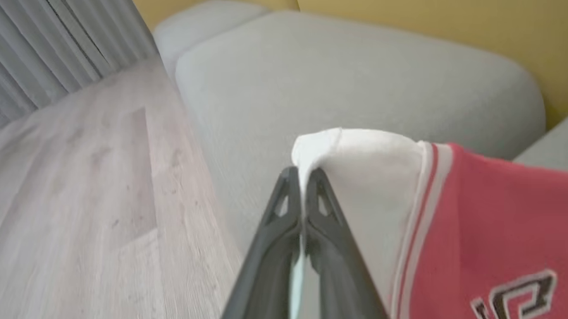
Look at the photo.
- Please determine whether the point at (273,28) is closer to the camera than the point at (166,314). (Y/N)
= N
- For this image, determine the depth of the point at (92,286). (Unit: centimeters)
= 91.2
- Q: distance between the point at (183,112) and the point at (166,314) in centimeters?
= 114.0
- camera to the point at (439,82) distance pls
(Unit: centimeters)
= 49.1
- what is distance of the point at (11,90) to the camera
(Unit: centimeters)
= 274.6
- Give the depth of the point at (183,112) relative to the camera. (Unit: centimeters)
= 167.5
